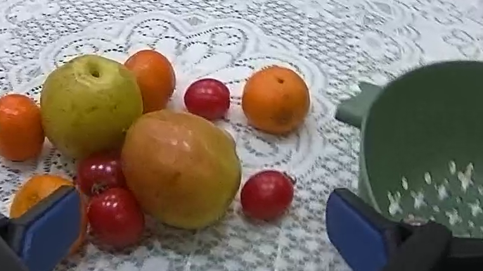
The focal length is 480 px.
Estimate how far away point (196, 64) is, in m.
0.401
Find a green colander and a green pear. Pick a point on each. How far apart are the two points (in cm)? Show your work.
Green colander: pixel (478, 148), depth ≈ 28.2 cm
Green pear: pixel (90, 99), depth ≈ 26.6 cm
Gap in the image plane ≈ 25.2 cm
Depth gap = 28.2 − 26.6 = 1.6 cm
Straight-line distance = √(gap in the image plane² + depth gap²) = √(25.2² + 1.6²) = 25.3 cm
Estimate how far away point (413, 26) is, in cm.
46.8
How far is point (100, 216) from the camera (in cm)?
24.4
